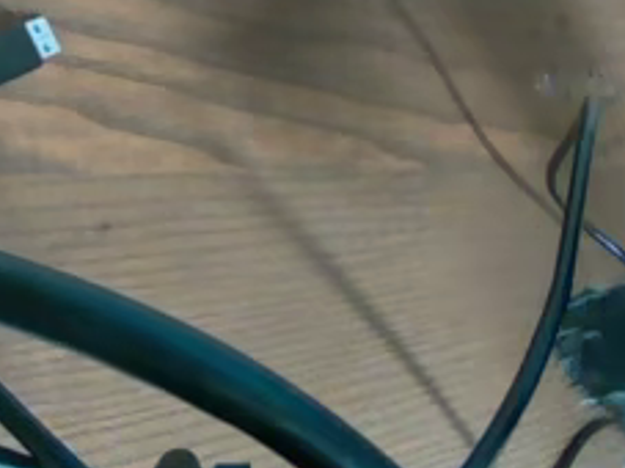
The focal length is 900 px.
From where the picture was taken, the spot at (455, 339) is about 15.3 in away.
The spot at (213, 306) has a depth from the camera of 11.8 in.
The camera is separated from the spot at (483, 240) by 16.2 in.
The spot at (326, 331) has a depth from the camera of 13.2 in.
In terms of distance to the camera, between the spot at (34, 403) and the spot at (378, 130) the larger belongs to the spot at (378, 130).
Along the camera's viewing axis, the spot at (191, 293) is 11.5 in out.
